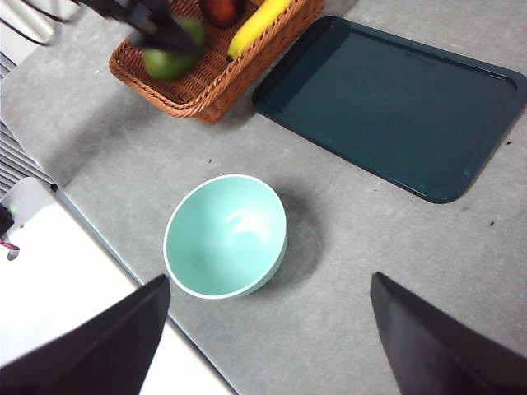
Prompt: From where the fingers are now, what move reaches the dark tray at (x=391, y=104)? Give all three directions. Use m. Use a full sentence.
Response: To land the fingertips on the dark tray at (x=391, y=104), translate the gripper 0.131 m right, 0.020 m up and 0.308 m forward.

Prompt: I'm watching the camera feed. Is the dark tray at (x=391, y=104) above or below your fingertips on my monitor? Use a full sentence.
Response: The dark tray at (x=391, y=104) appears above the fingertips in the photo.

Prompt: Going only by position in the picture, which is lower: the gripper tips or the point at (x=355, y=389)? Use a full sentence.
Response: In the picture, the point at (x=355, y=389) appears lower than the gripper tips.

